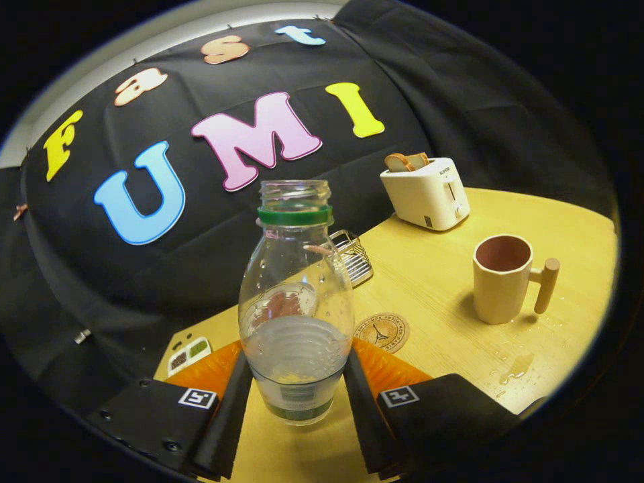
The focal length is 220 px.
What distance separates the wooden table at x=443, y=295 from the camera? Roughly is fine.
About 29 centimetres
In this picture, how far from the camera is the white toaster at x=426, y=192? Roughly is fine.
About 42 centimetres
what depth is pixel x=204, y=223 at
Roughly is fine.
About 56 centimetres
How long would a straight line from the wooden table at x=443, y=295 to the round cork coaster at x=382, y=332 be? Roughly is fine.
About 12 centimetres
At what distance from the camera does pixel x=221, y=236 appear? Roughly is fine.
About 59 centimetres
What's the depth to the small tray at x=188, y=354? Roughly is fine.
About 37 centimetres
